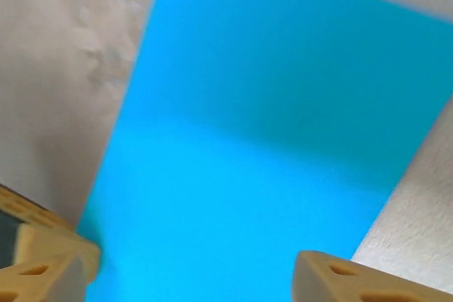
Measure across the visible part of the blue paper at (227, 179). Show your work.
Actual size ≈ 10.0 cm
Edge pixels: (110, 142), (369, 226)
Apparent size = √((369 - 110)² + (226 - 142)²) = 272 px
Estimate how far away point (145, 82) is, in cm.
14.2
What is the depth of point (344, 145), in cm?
11.9
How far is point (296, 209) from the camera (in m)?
0.13
